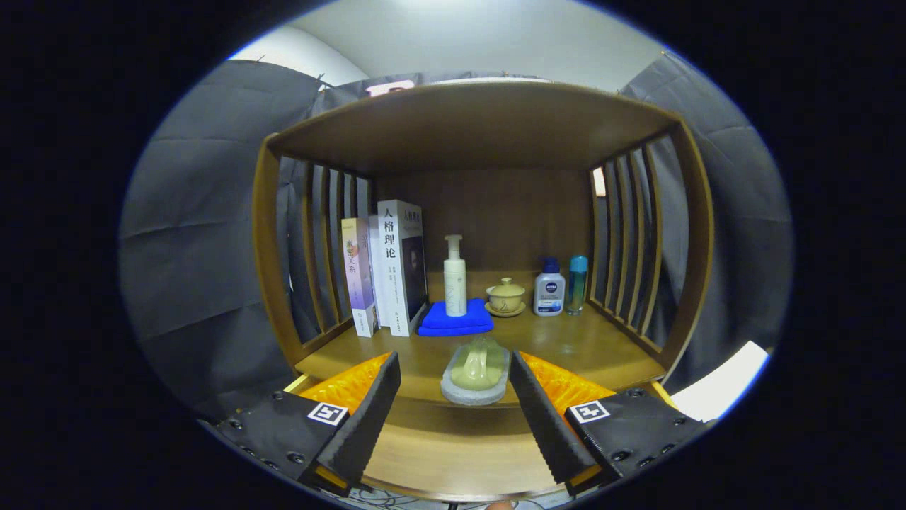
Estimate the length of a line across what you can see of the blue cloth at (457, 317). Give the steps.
True size ≈ 12.5 cm
Edge pixels: (423, 321), (490, 314)
Apparent size = sqrt((490 - 423)^2 + (321 - 314)^2) = 67 px
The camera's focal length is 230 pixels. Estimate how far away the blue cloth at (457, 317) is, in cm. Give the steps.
Depth = focal length * true size / apparent size = 230 * 12.5 / 67 = 42.9 cm
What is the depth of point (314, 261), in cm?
33.2
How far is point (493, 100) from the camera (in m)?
0.18
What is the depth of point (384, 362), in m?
0.12
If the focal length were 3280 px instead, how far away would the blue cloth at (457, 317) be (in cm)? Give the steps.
Depth = focal length * true size / apparent size = 3280 * 12.5 / 67 = 611.9 cm
